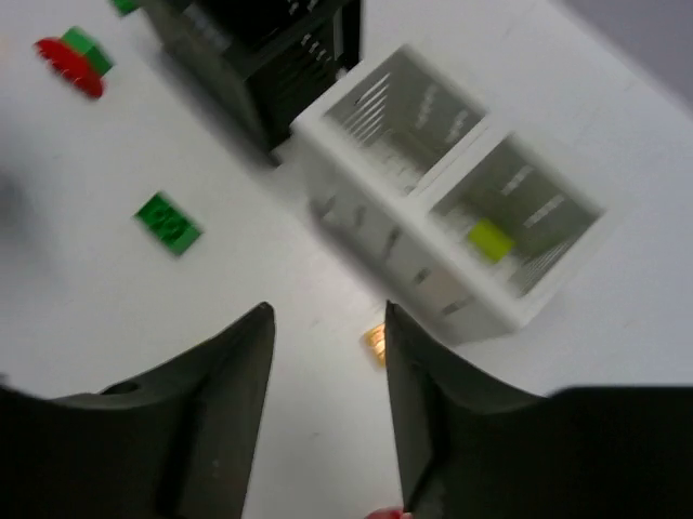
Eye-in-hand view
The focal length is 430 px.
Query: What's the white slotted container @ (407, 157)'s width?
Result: approx. 182 mm
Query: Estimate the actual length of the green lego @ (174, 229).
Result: approx. 52 mm
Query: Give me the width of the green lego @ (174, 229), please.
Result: approx. 30 mm
